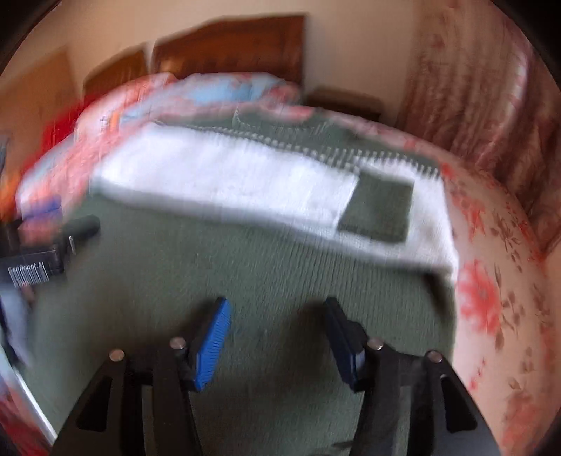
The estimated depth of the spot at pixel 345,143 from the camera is 0.205 m.
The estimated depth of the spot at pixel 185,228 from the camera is 0.152 m.
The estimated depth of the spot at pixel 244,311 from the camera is 0.116 m.
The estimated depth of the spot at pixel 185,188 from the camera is 0.164 m.
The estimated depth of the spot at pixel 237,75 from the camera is 0.906 m.
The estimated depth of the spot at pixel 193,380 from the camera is 0.060 m.
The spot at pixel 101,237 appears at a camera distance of 0.148 m.
